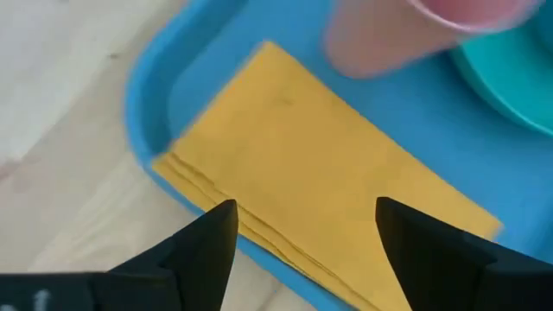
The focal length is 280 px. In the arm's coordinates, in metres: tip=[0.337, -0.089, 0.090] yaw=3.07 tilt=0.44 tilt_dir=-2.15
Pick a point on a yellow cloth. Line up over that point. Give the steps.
Yellow cloth: pixel (281, 150)
Where the gripper would land: (266, 190)
Offset right in the picture ≈ 0.011 m
Offset up in the picture ≈ 0.028 m
Picture right, in the arm's axes = (cos(yaw), sin(yaw)) = (cos(3.07), sin(3.07)) = (-0.997, 0.072)
Picture up, in the arm's axes = (-sin(yaw), cos(yaw)) = (-0.072, -0.997)
Move = offset right × picture right + offset up × picture up = 0.011 × (-0.997, 0.072) + 0.028 × (-0.072, -0.997) = (-0.013, -0.027) m
New position = tip + move = (0.337, -0.089) + (-0.013, -0.027) = (0.324, -0.116) m
Length of the move = √((-0.013)² + (-0.027)²) = 0.030 m
Already lined up (within 0.02 m)? 0.030 ≥ 0.02, so no
